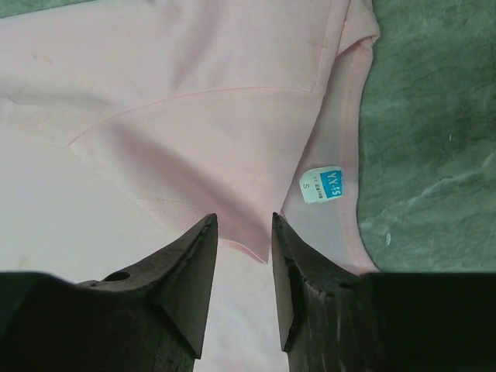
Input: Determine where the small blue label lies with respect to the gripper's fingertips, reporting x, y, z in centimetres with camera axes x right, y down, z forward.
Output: (6.0, -2.3, 6.5)
